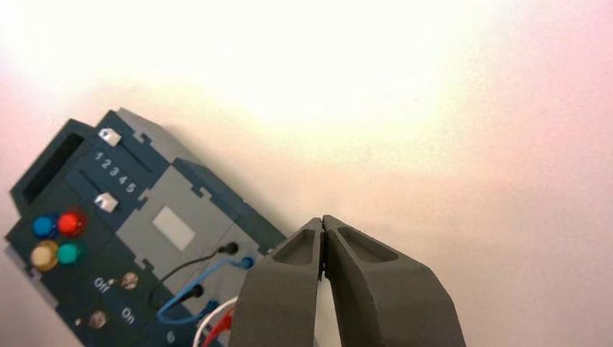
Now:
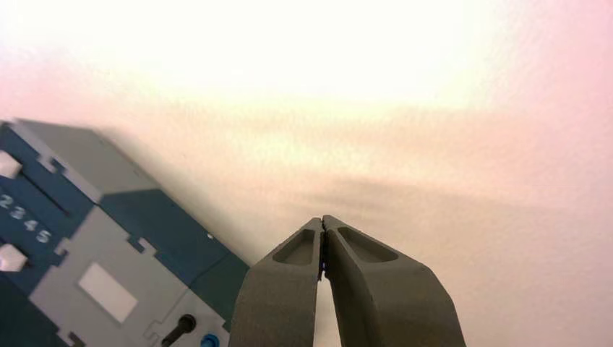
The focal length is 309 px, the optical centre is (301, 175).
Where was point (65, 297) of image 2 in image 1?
[142, 232]
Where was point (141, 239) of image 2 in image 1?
[201, 188]
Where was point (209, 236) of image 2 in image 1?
[244, 201]
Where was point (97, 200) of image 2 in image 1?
[172, 161]
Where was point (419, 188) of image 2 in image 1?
[404, 167]
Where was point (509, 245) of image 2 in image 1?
[474, 209]
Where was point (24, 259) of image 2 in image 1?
[116, 202]
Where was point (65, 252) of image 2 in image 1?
[145, 199]
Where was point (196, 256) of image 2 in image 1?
[237, 207]
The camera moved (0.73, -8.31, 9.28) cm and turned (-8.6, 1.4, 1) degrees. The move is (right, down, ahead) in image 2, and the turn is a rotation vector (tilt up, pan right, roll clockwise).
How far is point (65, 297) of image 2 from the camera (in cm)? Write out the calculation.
Same point in image 1: (142, 232)
Lens distortion: small
With the camera's turn undone = (142, 232) rotated by (8.6, -1.4, -1) degrees = (136, 188)
Shift in y = 188 - 297 = -109 px
Pixels from centre = 188 - 175 = 13 px
Depth = (focal length * move down - pixels from centre * move ahead) / shift = (309 * (-8.31) - 13 * 9.28) / (-109) = (-2567.79 - 120.64) / (-109) = -2688.43 / (-109) = 24.7 cm
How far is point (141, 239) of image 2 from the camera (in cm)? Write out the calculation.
Same point in image 1: (201, 188)
Lens distortion: small
With the camera's turn undone = (201, 188) rotated by (8.6, -1.4, -1) degrees = (192, 143)
Shift in y = 143 - 239 = -96 px
Pixels from centre = 143 - 175 = -32 px
Depth = (focal length * move down - pixels from centre * move ahead) / shift = (309 * (-8.31) - (-32) * 9.28) / (-96) = (-2567.79 - (-296.96)) / (-96) = -2270.83 / (-96) = 23.7 cm
